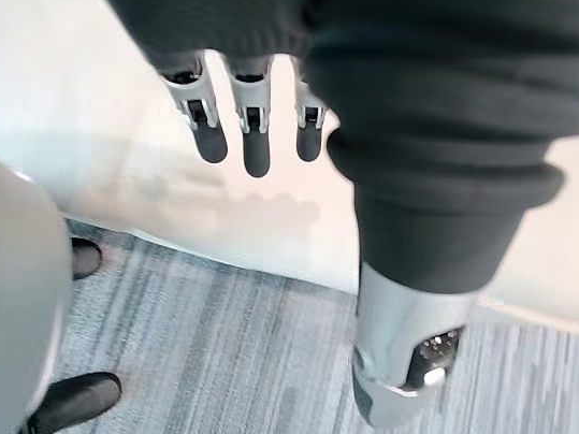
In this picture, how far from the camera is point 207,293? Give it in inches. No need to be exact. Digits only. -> 23
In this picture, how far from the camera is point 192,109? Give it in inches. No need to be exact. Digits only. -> 5
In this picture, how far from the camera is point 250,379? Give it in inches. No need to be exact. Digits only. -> 24
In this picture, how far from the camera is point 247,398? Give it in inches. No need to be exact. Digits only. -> 23
